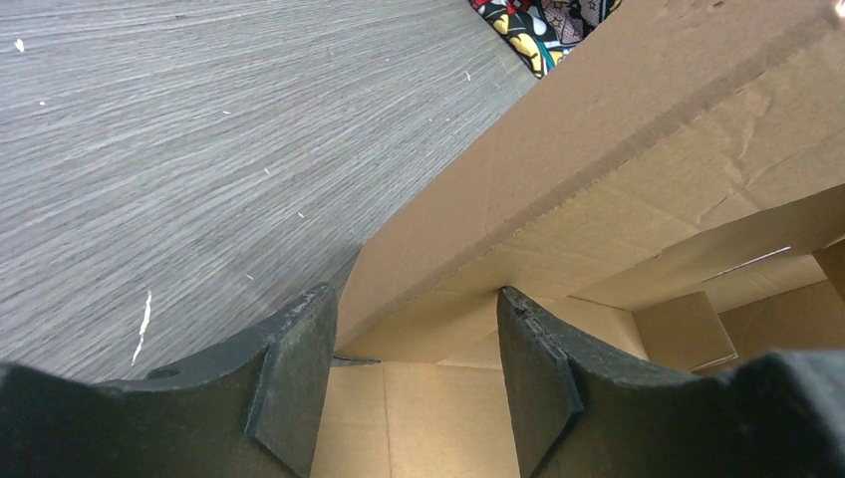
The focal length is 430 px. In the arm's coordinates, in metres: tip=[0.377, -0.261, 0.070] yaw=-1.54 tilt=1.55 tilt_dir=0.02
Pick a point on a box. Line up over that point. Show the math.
Box: pixel (641, 201)
Spot straight below the gripper: (415, 293)
Offset right in the picture ≈ 0.028 m
Offset up in the picture ≈ 0.003 m
Picture right, in the arm's axes = (cos(yaw), sin(yaw)) = (cos(-1.54), sin(-1.54)) = (0.031, -1.000)
Picture up, in the arm's axes = (-sin(yaw), cos(yaw)) = (1.000, 0.031)
Move = offset right × picture right + offset up × picture up = 0.028 × (0.031, -1.000) + 0.003 × (1.000, 0.031) = (0.004, -0.028) m
Goal = tip + move = (0.377, -0.261) + (0.004, -0.028) = (0.381, -0.289) m
Distance to move = √(0.004² + (-0.028)²) = 0.028 m
Lined up already (within 0.02 m)? 0.028 ≥ 0.02, so no
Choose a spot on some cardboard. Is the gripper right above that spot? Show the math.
Cardboard: pixel (685, 143)
Spot straight below the gripper: (415, 293)
Offset right in the picture ≈ 0.018 m
Offset up in the picture ≈ 0.001 m
Picture right, in the arm's axes = (cos(yaw), sin(yaw)) = (cos(-1.54), sin(-1.54)) = (0.031, -1.000)
Picture up, in the arm's axes = (-sin(yaw), cos(yaw)) = (1.000, 0.031)
Move = offset right × picture right + offset up × picture up = 0.018 × (0.031, -1.000) + 0.001 × (1.000, 0.031) = (0.002, -0.018) m
Goal = tip + move = (0.377, -0.261) + (0.002, -0.018) = (0.379, -0.279) m
Distance to move = √(0.002² + (-0.018)²) = 0.018 m
Lined up (within 0.02 m)? 0.018 < 0.02, so yes
